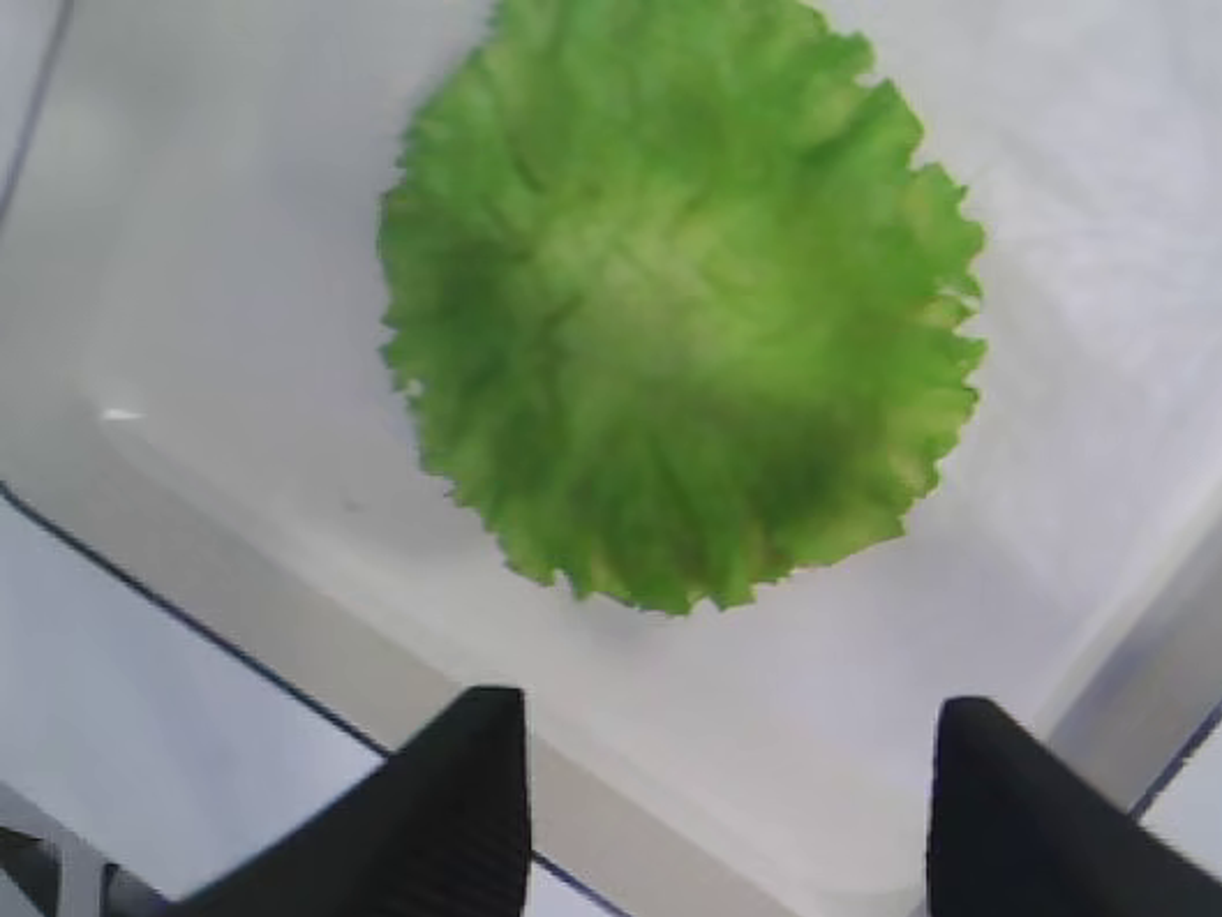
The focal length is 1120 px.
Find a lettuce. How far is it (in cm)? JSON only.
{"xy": [684, 289], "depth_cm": 20.9}
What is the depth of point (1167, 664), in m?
0.220
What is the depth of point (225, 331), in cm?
25.3
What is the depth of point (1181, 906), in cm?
7.8
